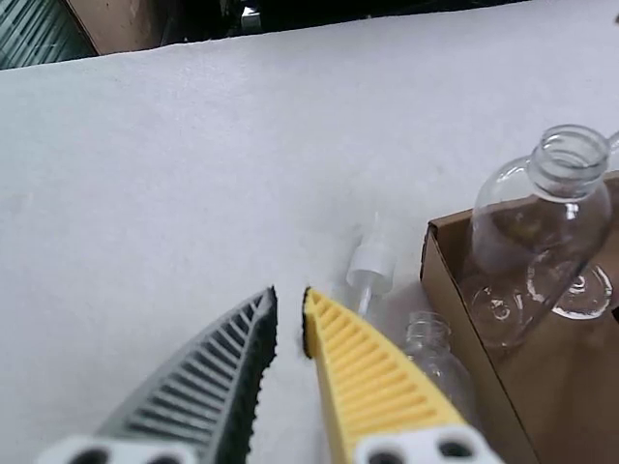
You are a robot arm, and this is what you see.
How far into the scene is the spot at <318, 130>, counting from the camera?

It's about 30.8 cm away.

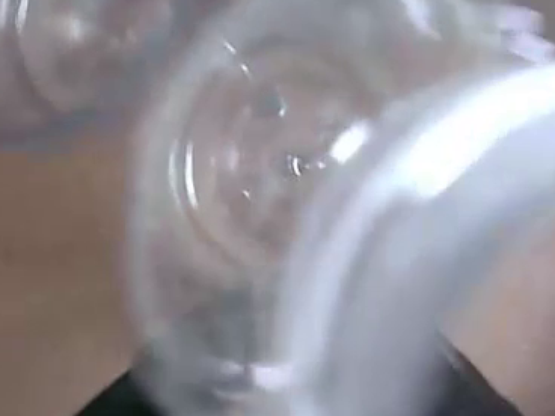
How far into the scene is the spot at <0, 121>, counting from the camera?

It's about 13.2 cm away.

